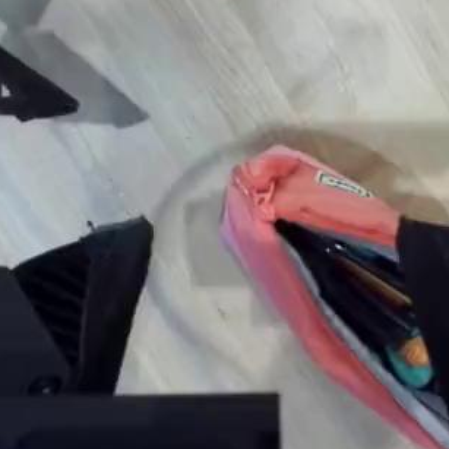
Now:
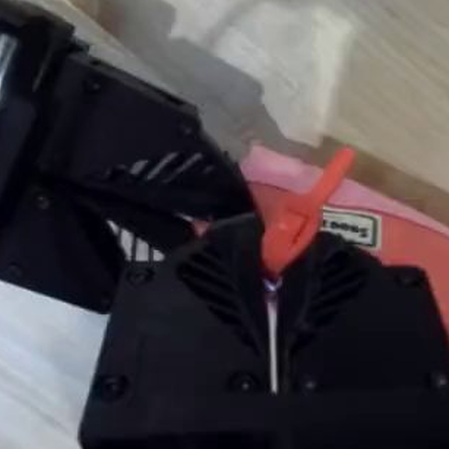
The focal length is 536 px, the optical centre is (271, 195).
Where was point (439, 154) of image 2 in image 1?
[433, 161]
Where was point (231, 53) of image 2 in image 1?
[309, 30]
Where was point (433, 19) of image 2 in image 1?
out of view
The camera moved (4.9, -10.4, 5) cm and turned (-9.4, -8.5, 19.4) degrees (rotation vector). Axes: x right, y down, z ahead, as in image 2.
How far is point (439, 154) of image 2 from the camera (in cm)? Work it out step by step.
Same point in image 1: (433, 161)
Lens distortion: small
With the camera's turn undone = (433, 161) rotated by (9.4, 8.5, -19.4) degrees = (492, -4)
Parallax in y = -4 − 154 = -158 px
Pixels from centre = -4 − 195 = -199 px
Depth = (focal length × move down − pixels from centre × move ahead) / parallax = (536 × (-10.4) − (-199) × 5) / (-158) = (-5574.4 − (-995)) / (-158) = -4579.4 / (-158) = 29.0 cm
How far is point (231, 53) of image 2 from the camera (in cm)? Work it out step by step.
Same point in image 1: (309, 30)
Lens distortion: small
With the camera's turn undone = (309, 30) rotated by (9.4, 8.5, -19.4) degrees = (316, -92)
Parallax in y = -92 − 53 = -145 px
Pixels from centre = -92 − 195 = -287 px
Depth = (focal length × move down − pixels from centre × move ahead) / parallax = (536 × (-10.4) − (-287) × 5) / (-145) = (-5574.4 − (-1435)) / (-145) = -4139.4 / (-145) = 28.5 cm
